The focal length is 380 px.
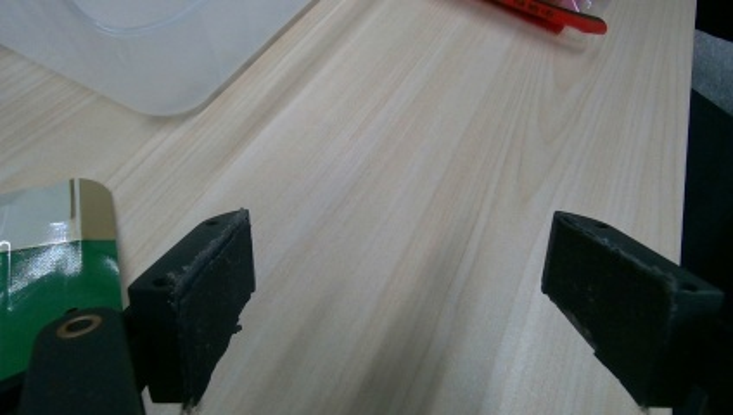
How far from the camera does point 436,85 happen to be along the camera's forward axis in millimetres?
200

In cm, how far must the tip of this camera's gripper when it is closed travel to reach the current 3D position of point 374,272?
3.6

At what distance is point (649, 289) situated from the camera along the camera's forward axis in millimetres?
67

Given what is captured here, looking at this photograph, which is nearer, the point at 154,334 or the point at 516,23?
the point at 154,334

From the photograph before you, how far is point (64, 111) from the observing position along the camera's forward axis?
16.9 cm

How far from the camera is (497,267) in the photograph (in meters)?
0.150

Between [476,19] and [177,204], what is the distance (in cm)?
20.3

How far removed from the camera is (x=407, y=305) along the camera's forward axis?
0.458 feet

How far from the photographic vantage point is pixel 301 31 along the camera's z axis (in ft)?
0.696

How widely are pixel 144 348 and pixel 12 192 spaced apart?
0.394 ft

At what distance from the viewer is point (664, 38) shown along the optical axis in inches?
9.53

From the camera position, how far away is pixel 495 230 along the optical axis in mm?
159

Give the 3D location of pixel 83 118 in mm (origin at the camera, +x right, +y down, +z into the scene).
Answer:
(-128, -40, 168)

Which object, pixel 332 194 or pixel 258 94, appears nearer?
pixel 332 194

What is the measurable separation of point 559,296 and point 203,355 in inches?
3.18

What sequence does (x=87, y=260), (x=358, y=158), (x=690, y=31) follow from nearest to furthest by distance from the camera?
(x=87, y=260) → (x=358, y=158) → (x=690, y=31)

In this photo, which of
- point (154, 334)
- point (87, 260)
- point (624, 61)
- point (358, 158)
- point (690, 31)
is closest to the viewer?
point (154, 334)

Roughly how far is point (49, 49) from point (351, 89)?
0.131 metres

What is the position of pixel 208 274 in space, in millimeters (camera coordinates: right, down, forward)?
(-31, 13, 73)

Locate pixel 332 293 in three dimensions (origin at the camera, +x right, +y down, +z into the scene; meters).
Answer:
(-0.013, 0.032, 0.139)

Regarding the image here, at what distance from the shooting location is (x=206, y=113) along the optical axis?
0.578 feet

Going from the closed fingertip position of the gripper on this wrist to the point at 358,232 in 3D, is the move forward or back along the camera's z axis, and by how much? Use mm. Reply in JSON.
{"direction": "forward", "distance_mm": 39}

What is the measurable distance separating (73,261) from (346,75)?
144 millimetres

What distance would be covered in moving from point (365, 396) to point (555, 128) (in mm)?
158

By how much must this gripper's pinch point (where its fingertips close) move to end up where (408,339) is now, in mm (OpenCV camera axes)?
(5, 39, 20)

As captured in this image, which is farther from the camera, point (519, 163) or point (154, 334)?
point (519, 163)

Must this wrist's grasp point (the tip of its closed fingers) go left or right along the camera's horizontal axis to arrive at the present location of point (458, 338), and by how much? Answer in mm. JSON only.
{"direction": "right", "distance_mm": 24}
